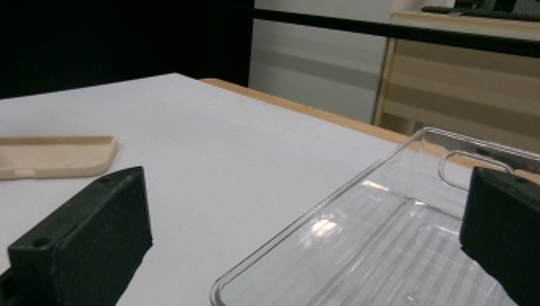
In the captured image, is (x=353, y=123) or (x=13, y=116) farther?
(x=353, y=123)

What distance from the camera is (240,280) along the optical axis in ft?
0.43

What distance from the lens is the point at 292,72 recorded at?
1.78 metres

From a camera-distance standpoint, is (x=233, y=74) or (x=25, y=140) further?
(x=233, y=74)

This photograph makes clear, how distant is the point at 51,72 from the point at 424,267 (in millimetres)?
1322

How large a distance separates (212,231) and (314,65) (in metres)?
1.52

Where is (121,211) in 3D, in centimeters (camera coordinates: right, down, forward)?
(-3.4, 1.3, 7.7)

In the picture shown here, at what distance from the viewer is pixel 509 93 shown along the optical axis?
47.57 inches

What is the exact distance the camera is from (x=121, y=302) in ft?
0.67

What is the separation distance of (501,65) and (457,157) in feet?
3.90

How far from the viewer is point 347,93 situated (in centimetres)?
160.9

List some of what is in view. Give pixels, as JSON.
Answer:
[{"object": "clear tray", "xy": [382, 276]}]

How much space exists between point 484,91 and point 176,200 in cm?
133.0

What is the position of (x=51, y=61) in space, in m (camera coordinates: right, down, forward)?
(-0.746, -0.311, 1.167)

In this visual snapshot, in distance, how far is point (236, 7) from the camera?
1.51 metres

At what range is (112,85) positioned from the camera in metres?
0.63

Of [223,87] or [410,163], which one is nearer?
[410,163]

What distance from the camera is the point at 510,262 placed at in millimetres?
76
